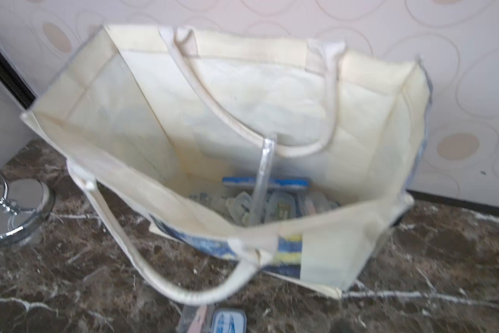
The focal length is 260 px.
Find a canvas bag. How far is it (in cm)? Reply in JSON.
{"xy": [156, 111], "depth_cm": 39.4}
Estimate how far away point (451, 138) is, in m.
0.429
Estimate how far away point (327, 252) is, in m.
0.273
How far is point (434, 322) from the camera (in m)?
0.372
